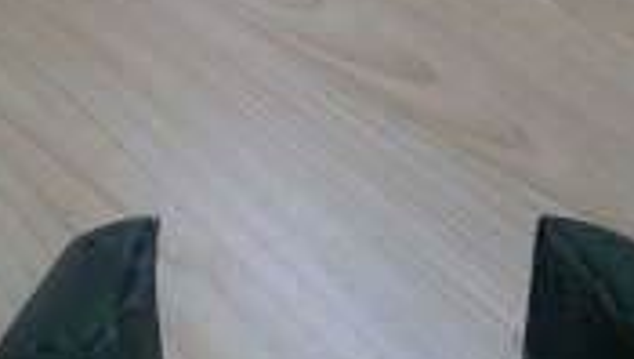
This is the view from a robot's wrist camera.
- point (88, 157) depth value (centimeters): 23.7
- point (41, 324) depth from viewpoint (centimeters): 7.2
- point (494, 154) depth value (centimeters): 22.4
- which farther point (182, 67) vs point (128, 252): point (182, 67)
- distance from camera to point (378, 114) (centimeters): 23.6
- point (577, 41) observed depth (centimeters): 24.5
